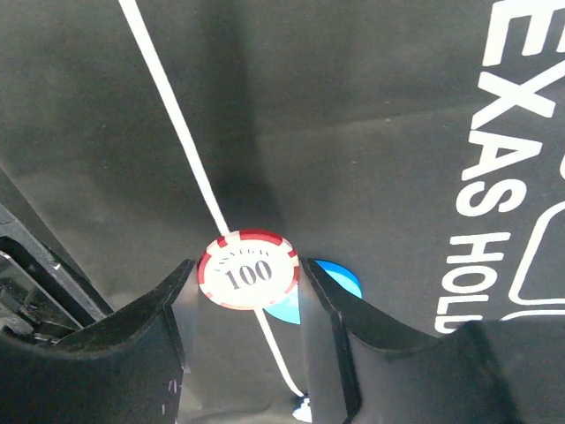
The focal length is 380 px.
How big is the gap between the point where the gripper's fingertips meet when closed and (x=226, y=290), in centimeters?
1.5

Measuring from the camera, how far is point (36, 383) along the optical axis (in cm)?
4.3

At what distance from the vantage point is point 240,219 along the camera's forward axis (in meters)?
0.16

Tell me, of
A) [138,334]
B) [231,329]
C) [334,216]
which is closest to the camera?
[138,334]

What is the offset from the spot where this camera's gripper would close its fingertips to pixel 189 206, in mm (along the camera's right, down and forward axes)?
(-26, -23, 7)

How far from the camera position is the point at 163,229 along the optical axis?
0.17 meters

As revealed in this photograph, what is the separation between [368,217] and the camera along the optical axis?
0.16m

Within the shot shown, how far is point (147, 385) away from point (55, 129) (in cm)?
9.9

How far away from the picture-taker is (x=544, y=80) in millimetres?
114

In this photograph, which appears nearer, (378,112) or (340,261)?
(378,112)

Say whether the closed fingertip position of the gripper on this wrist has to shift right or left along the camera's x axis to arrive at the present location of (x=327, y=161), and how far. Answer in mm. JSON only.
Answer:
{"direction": "right", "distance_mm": 28}

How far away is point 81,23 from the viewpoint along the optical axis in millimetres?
105

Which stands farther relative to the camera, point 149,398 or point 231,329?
point 231,329

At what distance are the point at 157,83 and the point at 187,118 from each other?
15mm

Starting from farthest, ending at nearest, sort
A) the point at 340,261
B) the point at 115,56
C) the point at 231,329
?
the point at 231,329 > the point at 340,261 > the point at 115,56

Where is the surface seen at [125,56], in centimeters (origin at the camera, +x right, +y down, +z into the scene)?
(-4.7, -4.7, 11.2)

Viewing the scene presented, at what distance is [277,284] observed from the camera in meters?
0.15

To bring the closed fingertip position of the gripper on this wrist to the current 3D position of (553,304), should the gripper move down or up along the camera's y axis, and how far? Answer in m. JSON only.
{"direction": "down", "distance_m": 0.025}

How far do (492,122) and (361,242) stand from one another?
68 mm

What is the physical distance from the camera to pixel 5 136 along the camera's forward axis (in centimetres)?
13.3

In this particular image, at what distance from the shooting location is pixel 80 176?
0.478 ft

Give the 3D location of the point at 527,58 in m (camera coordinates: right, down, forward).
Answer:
(0.067, -0.042, 0.110)

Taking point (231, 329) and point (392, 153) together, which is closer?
point (392, 153)

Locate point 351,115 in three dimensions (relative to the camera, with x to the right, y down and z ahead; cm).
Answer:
(2.2, -3.1, 12.4)

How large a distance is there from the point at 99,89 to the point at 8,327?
0.19m

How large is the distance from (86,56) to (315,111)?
2.85 inches

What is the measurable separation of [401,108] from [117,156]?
0.329 feet
